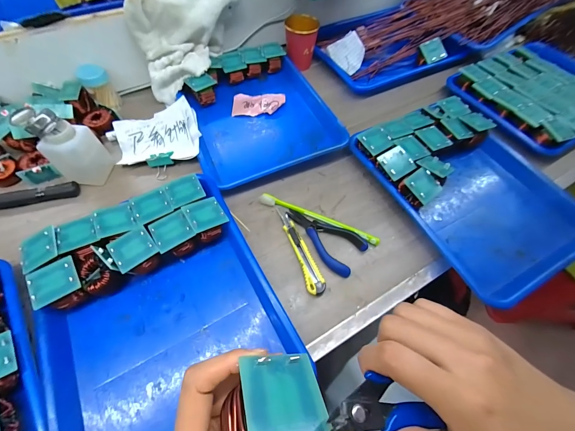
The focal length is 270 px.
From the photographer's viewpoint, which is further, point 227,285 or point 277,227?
point 277,227

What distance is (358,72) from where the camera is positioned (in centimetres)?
61.7

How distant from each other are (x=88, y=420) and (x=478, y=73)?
845 millimetres

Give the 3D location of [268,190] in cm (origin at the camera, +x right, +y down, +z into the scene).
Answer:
(-3.2, -4.1, 44.0)

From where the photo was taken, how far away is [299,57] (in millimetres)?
593

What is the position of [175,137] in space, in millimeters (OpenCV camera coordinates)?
(-191, -133, 455)

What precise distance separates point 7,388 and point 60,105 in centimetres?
42.0

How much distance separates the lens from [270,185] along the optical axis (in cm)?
44.6

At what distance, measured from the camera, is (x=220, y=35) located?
55.0 centimetres

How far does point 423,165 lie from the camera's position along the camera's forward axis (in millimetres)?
412

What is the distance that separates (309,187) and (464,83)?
1.458ft

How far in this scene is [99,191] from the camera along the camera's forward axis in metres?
0.437

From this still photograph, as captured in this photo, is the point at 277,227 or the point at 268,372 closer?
the point at 268,372

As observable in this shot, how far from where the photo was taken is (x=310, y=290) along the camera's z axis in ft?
1.137

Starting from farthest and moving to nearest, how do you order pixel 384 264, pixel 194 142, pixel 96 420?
pixel 194 142
pixel 384 264
pixel 96 420

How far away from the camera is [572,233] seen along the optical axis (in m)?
0.407

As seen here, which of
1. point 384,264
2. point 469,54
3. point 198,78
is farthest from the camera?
point 469,54

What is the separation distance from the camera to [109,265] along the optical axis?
320 mm

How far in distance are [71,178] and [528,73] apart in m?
0.908

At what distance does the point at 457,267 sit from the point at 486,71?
0.486m

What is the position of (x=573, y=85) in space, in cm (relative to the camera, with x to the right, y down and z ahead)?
(60.6, -27.6, 56.7)

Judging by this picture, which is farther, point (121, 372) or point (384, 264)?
point (384, 264)

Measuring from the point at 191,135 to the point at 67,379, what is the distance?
35.6 centimetres
